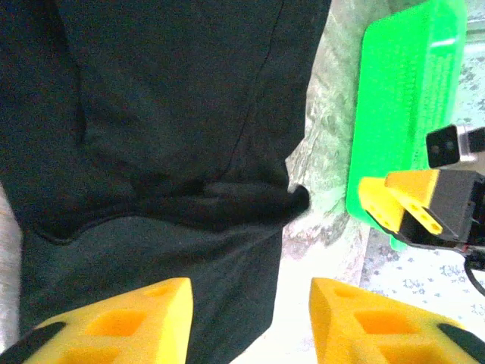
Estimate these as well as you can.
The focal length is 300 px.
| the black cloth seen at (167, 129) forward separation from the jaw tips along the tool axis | 5.4 inches. |
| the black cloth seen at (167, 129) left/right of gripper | Left. |
